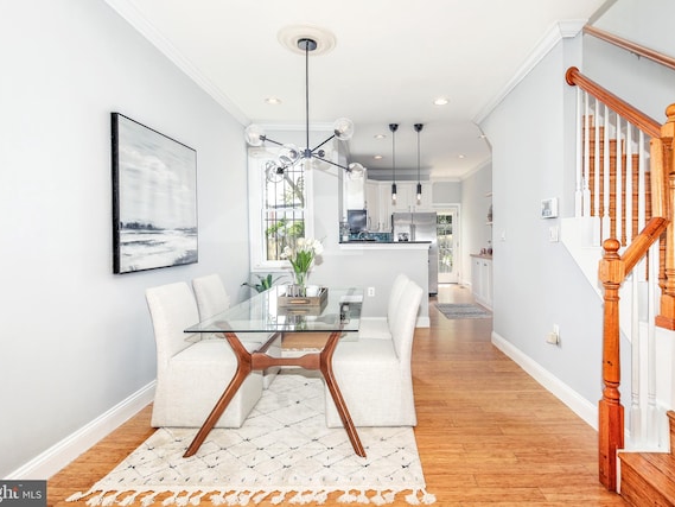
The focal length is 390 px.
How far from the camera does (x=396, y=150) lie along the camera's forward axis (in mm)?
6569

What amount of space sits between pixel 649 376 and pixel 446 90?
301cm

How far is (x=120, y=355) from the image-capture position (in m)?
2.43

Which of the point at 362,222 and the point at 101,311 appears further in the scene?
the point at 362,222

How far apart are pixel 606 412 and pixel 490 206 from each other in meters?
6.06

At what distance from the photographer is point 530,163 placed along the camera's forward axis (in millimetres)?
3162

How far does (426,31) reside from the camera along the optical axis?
2683 millimetres

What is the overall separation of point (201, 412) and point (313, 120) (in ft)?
11.6

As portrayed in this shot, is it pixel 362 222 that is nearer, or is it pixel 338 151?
pixel 338 151

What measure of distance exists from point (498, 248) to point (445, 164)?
13.8 ft

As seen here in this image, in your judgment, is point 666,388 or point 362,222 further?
point 362,222

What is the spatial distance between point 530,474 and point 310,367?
1.21 metres

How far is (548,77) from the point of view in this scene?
2.85 meters

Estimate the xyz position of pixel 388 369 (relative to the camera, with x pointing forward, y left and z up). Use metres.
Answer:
(2.28, -0.30, -0.69)

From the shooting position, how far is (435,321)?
537cm

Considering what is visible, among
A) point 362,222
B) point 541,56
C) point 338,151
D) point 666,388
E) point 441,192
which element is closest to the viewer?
point 666,388

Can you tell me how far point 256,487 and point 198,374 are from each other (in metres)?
0.78

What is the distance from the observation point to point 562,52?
2659mm

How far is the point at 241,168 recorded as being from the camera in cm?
472

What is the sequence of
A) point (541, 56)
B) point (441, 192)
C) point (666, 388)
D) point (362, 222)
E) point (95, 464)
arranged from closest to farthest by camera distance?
point (666, 388) → point (95, 464) → point (541, 56) → point (362, 222) → point (441, 192)

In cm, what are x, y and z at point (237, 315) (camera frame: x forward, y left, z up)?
(234, 60, -37)

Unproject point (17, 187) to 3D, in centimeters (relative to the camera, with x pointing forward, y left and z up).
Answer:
(172, 141, 29)

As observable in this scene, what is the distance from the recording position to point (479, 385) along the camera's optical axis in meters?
2.99
